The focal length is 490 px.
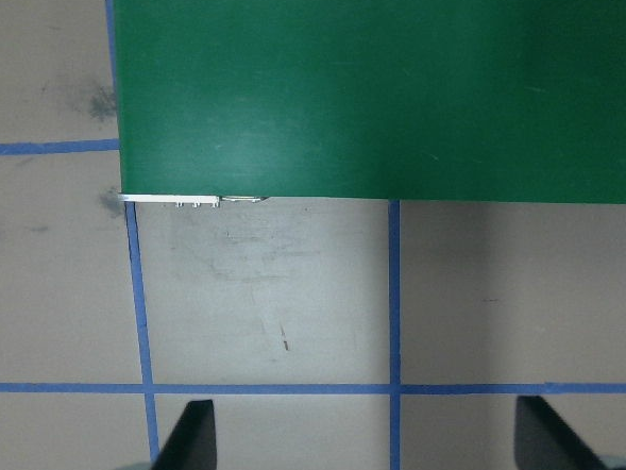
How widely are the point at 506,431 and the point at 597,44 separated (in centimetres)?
34.5

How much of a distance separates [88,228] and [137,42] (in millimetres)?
188

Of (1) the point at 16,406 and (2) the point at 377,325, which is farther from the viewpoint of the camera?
(1) the point at 16,406

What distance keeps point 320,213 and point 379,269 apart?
75 millimetres

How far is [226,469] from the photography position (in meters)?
0.50

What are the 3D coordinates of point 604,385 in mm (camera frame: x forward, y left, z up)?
(450, -270, -140)

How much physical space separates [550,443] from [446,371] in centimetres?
35.4

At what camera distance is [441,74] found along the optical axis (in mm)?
353

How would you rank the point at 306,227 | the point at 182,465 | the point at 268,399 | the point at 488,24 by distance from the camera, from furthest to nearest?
1. the point at 268,399
2. the point at 306,227
3. the point at 488,24
4. the point at 182,465

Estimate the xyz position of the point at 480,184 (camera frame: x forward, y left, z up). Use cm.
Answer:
(36.0, -12.4, 3.7)

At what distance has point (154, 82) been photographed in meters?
0.37

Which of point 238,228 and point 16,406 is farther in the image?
point 16,406

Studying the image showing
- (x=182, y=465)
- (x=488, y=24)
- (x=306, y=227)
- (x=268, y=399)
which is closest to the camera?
(x=182, y=465)

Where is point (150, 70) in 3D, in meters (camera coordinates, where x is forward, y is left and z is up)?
(0.368, 0.121, 0.123)

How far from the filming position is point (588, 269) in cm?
43.3

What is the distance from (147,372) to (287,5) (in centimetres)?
35.8

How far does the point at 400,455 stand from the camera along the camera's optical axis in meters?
0.48

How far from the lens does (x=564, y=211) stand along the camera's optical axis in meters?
0.42

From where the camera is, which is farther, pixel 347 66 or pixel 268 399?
pixel 268 399

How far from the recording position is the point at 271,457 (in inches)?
19.31

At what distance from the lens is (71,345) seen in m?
0.49

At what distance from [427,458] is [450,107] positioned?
1.091 ft

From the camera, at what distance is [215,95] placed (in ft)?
1.21
